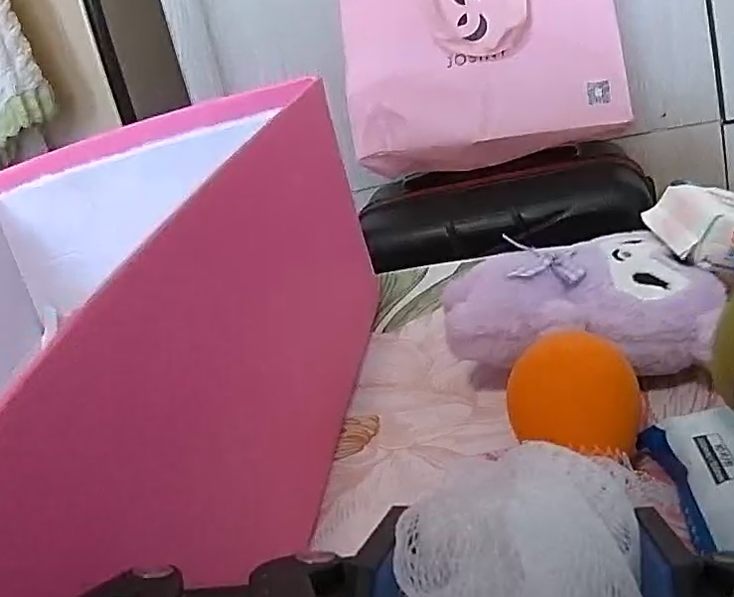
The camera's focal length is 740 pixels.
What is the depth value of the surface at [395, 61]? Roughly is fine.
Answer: 82 cm.
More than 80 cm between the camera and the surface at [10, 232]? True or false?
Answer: False.
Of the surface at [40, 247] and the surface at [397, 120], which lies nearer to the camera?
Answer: The surface at [40, 247].
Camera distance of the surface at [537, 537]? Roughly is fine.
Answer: 11 cm.
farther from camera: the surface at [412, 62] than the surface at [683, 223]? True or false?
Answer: True.
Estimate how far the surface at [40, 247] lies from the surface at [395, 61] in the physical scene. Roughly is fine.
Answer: 55 cm.
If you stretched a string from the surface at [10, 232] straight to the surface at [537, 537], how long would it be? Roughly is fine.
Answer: 35 cm.
